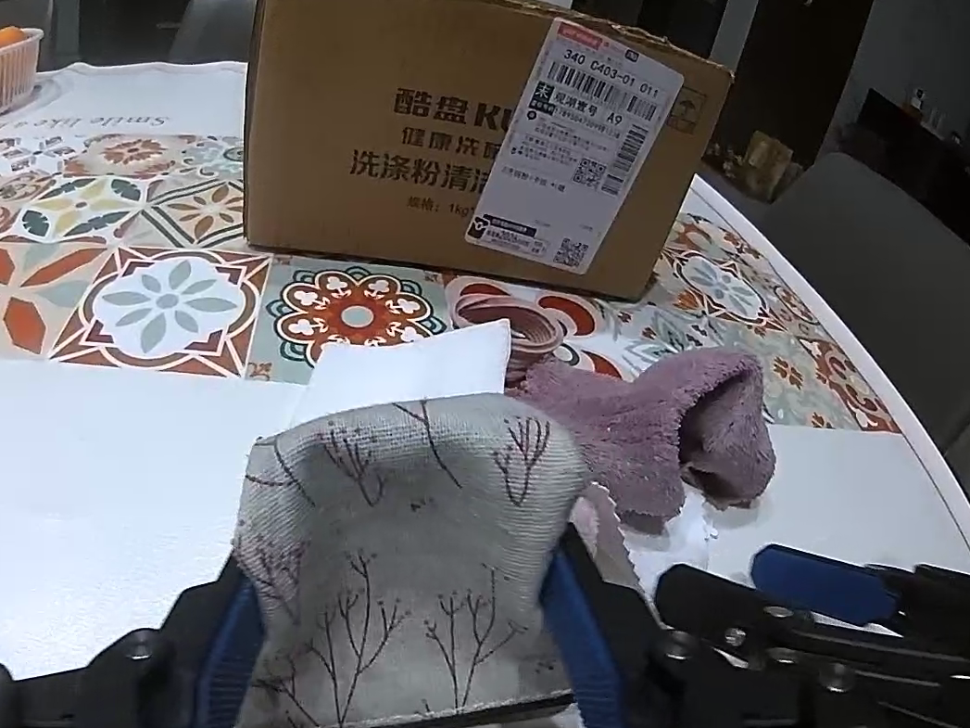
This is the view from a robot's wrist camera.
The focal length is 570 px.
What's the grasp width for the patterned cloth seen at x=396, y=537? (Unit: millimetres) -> 59 millimetres or so.
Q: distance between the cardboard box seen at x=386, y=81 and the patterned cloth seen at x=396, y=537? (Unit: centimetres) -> roughly 20.6 centimetres
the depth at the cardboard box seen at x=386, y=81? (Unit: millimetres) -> Maybe 229 millimetres.
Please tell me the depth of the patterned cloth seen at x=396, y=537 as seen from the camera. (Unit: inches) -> Around 4.3 inches.
